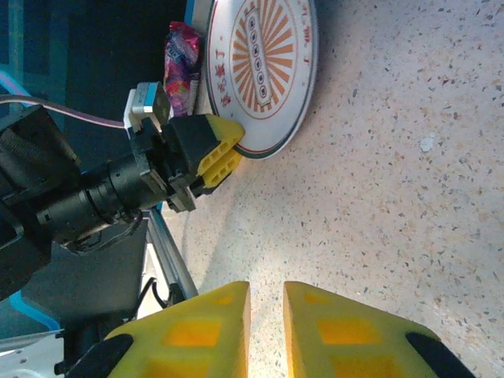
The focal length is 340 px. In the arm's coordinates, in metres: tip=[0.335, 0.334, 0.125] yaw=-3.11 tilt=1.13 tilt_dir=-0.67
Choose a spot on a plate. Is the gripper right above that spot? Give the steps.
Plate: pixel (265, 57)
Spot straight below the gripper: (483, 270)
Error right in the picture ~ -0.159 m
Error up in the picture ~ 0.171 m
Picture right, in the arm's axes = (cos(yaw), sin(yaw)) = (cos(-3.11), sin(-3.11)) = (-1.000, -0.032)
Picture up, in the arm's axes = (-sin(yaw), cos(yaw)) = (0.032, -1.000)
Move = error right * picture right + error up * picture up = -0.159 * (-1.000, -0.032) + 0.171 * (0.032, -1.000) = (0.164, -0.166) m
New position = tip + move = (0.335, 0.334) + (0.164, -0.166) = (0.499, 0.168) m
Length of the move = sqrt(0.164**2 + (-0.166)**2) = 0.233 m
Lined up (within 0.02 m)? 0.233 >= 0.02, so no
